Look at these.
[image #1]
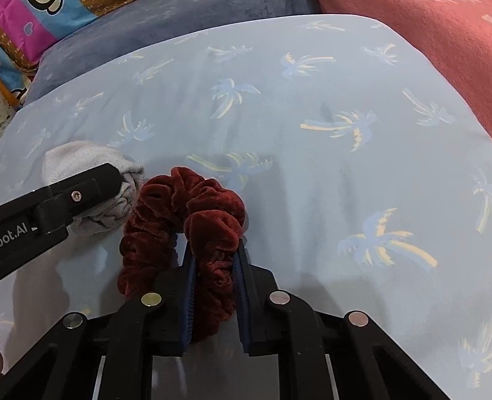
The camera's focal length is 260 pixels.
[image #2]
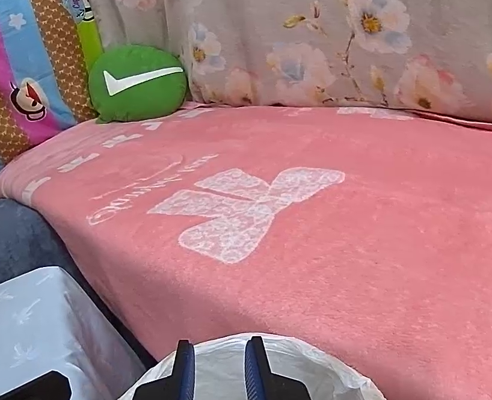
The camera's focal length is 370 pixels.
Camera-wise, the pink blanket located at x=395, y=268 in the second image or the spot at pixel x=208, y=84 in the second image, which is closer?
the pink blanket located at x=395, y=268 in the second image

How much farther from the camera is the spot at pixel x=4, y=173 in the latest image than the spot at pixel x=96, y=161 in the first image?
88.7 cm

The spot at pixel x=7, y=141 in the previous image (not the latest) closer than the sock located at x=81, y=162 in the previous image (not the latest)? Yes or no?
no

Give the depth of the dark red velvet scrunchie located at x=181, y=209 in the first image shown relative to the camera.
12.3 cm

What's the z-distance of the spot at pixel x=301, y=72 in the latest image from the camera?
97.5 cm

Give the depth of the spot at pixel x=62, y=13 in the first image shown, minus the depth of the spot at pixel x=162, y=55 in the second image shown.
-80.5 cm

